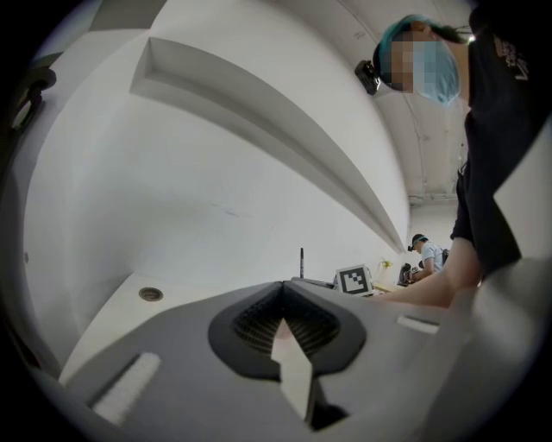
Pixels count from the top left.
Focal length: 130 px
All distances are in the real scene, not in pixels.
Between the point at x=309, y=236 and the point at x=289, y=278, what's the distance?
0.235 m
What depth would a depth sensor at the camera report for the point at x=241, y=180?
0.475 m
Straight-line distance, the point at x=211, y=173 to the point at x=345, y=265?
1.035 m
